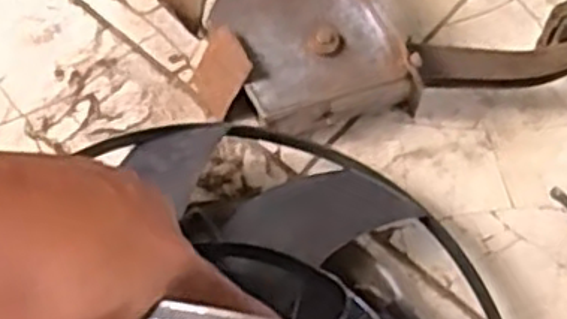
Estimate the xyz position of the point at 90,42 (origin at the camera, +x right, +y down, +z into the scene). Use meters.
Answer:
(-0.180, -0.108, 0.814)

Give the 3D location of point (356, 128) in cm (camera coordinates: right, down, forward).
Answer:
(6.8, -2.9, 79.8)

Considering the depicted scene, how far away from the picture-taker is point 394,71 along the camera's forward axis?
2.393 ft

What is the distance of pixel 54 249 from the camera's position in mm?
270

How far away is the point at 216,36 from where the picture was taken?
752mm

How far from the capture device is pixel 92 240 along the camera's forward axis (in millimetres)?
277

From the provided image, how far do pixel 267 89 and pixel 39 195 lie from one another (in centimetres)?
47.3

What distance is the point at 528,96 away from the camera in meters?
0.821

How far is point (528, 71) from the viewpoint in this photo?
758mm

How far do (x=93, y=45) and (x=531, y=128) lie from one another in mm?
418

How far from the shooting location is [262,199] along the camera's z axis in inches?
28.20

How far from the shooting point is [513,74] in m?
0.756

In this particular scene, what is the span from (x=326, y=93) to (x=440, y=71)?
0.106 m

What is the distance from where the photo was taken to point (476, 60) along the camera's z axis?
762mm

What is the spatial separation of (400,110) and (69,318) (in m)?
0.576

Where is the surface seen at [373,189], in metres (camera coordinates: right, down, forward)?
(0.074, 0.025, 0.711)
